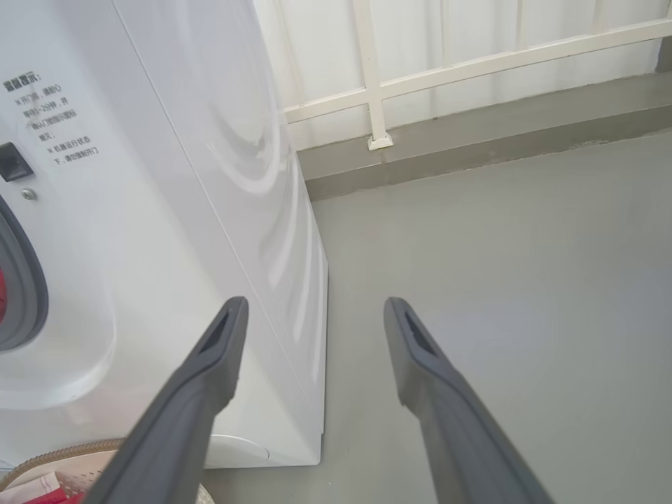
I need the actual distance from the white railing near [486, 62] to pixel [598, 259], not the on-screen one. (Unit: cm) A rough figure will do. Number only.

54

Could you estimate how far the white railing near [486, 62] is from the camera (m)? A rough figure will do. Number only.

0.86

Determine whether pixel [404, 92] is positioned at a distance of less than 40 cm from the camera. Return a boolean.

False

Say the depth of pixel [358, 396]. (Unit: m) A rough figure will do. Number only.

0.51

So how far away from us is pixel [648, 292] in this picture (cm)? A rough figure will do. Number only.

55

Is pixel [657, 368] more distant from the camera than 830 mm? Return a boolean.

False

